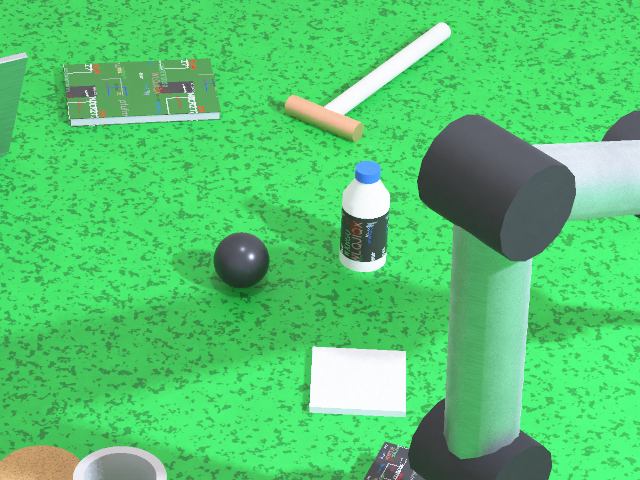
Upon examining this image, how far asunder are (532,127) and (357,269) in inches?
16.14

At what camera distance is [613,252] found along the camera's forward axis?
9.067 feet

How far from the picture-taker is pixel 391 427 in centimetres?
247.9

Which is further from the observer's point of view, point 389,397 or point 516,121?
point 516,121

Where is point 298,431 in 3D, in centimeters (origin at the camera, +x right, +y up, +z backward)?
(-2.4, -21.1, -246.8)

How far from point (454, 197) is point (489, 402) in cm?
24.0

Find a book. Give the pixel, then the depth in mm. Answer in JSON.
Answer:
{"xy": [141, 92], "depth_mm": 2997}

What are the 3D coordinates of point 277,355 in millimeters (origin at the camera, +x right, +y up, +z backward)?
(-49, -133, -2574)

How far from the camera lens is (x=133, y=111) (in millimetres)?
2958

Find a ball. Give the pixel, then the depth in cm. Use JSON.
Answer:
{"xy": [241, 260], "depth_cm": 263.1}

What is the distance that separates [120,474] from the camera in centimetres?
237.3

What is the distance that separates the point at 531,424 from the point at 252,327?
1.155 feet

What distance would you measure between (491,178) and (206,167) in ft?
3.12

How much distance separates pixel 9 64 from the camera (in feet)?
8.89

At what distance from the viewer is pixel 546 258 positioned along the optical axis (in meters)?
2.75

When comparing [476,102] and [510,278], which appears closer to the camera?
[510,278]

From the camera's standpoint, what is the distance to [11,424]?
245.9 centimetres

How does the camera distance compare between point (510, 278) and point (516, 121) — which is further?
point (516, 121)

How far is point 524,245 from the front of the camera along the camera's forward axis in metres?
2.01
